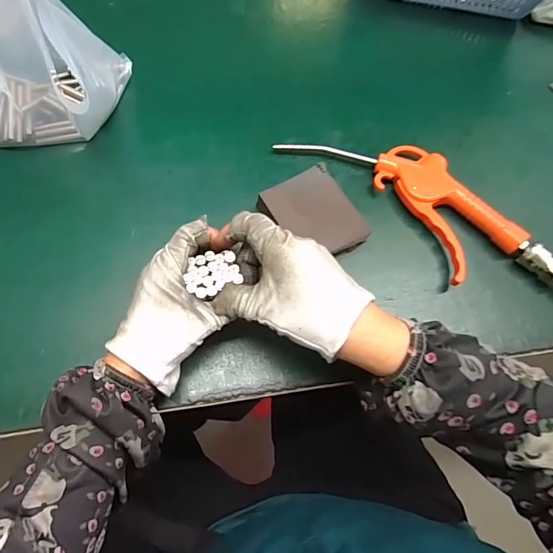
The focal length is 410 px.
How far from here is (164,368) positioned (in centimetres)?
29.4

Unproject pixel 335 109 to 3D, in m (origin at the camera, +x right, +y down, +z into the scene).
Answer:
(0.060, -0.185, 0.447)

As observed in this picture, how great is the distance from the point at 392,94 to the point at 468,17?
0.585 feet

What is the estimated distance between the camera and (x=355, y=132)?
0.43 m

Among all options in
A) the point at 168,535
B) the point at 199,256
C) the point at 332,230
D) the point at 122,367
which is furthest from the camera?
the point at 168,535

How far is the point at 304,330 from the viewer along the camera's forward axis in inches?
10.94

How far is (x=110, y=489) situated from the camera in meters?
0.28

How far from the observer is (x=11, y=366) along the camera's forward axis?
33.7cm

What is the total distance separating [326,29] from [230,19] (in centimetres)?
12.1

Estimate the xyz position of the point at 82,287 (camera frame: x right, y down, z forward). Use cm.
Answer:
(-17.8, 0.9, 35.7)

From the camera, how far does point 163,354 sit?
0.29 m

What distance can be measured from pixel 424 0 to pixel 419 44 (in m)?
0.06

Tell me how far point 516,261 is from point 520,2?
31.4cm

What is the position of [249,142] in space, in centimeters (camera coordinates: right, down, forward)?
(-3.1, -14.1, 41.9)

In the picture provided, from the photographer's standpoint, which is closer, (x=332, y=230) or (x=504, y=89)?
(x=332, y=230)

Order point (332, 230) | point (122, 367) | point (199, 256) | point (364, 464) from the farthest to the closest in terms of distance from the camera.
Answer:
1. point (364, 464)
2. point (332, 230)
3. point (199, 256)
4. point (122, 367)

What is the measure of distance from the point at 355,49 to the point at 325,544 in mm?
482

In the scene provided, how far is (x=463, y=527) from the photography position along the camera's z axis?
1.510 ft

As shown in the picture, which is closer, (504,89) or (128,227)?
(128,227)

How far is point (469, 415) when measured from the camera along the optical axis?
279mm

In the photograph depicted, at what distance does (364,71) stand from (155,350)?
1.272 ft

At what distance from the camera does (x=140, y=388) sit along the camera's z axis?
28.5cm
